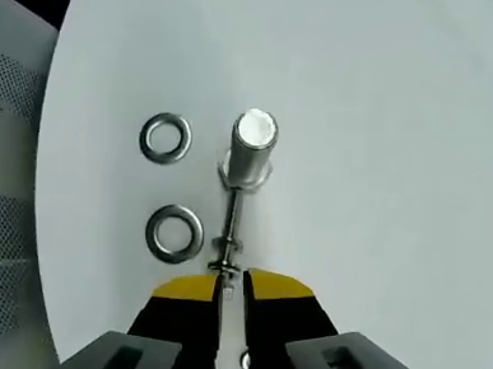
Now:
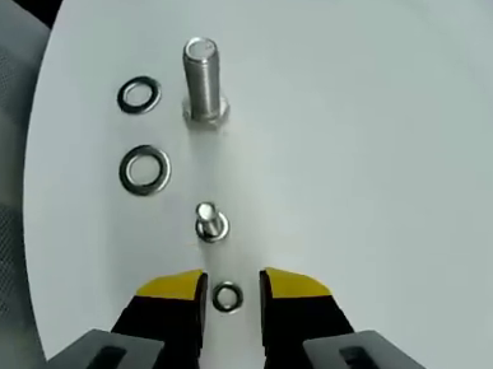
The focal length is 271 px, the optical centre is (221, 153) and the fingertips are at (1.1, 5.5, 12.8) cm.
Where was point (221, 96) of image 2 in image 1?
[265, 167]
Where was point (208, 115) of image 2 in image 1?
[247, 180]
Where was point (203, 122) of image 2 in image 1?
[240, 184]
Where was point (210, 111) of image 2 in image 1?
[251, 178]
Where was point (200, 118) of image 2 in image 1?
[238, 182]
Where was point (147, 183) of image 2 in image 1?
[178, 250]
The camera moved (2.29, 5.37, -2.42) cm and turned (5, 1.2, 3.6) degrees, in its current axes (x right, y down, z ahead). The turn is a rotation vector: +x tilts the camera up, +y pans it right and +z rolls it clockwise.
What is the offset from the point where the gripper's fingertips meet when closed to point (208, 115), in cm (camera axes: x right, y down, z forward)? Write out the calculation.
Same point in image 1: (247, 180)
Lens distortion: small
Corrected for the turn = (247, 180) rotated by (-5, -1.2, -3.6) degrees = (244, 203)
Parallax in y = 203 − 115 = 88 px
Pixels from centre = 203 − 153 = 50 px
Depth = (focal length × move down − pixels from centre × move ahead) / parallax = (271 × 5.37 − 50 × (-2.42)) / 88 = (1455.27 − (-121)) / 88 = 1576.27 / 88 = 17.9 cm
Right of the camera = (x − centre x) × depth / focal length = (208 − 221) × 17.9 / 271 = -0.9 cm
Down from the camera = (y − centre y) × depth / focal length = (115 − 153) × 17.9 / 271 = -2.5 cm
From the fingertips = (right, down, depth) − fingertips = (-0.9, -2.5, 17.9) − (1.1, 5.5, 12.8) = (-2.0, -8.0, 5.1) cm
Is that point where the fingertips would close? no
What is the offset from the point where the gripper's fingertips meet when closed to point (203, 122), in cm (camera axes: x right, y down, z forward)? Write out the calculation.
Same point in image 1: (240, 184)
Lens distortion: small
Corrected for the turn = (240, 184) rotated by (-5, -1.2, -3.6) degrees = (237, 207)
Parallax in y = 207 − 122 = 85 px
Pixels from centre = 207 − 153 = 54 px
Depth = (focal length × move down − pixels from centre × move ahead) / parallax = (271 × 5.37 − 54 × (-2.42)) / 85 = (1455.27 − (-130.68)) / 85 = 1585.95 / 85 = 18.7 cm
Right of the camera = (x − centre x) × depth / focal length = (203 − 221) × 18.7 / 271 = -1.2 cm
Down from the camera = (y − centre y) × depth / focal length = (122 − 153) × 18.7 / 271 = -2.1 cm
From the fingertips = (right, down, depth) − fingertips = (-1.2, -2.1, 18.7) − (1.1, 5.5, 12.8) = (-2.3, -7.6, 5.9) cm
Is that point where the fingertips would close? no
